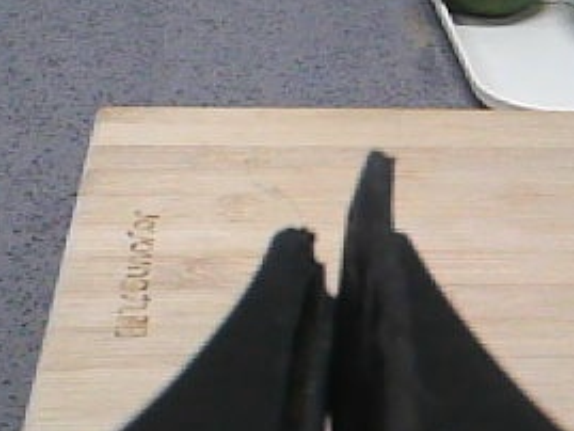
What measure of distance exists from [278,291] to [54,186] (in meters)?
0.350

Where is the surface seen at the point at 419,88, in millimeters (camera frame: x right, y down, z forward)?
(68, -65, 531)

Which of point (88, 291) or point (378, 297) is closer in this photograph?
point (378, 297)

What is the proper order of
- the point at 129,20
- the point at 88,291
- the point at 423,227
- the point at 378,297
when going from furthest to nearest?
the point at 129,20 > the point at 423,227 > the point at 88,291 > the point at 378,297

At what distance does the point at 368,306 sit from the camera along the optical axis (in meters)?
0.108

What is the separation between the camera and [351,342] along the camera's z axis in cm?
11.5

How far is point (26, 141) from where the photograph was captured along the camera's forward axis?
18.59 inches

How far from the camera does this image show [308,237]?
4.77 inches

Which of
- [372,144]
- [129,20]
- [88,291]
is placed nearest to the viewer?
[88,291]

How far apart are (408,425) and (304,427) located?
0.012m

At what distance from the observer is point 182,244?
38.2 centimetres

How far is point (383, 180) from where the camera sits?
12.8 cm

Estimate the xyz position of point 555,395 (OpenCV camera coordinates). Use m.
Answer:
(0.082, 0.054, 0.324)

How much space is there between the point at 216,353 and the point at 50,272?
1.017ft

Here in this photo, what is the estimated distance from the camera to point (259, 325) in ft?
0.326

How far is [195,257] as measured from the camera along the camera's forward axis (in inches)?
14.77

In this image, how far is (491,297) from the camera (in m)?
0.363

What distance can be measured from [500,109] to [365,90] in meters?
0.070

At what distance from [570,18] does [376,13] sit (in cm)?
11.9

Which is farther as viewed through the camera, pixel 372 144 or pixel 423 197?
pixel 372 144

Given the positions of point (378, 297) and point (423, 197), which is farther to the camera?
point (423, 197)

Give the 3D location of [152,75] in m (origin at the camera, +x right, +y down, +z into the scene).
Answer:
(-0.068, -0.071, 0.532)

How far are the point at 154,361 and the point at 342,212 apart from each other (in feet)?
0.344
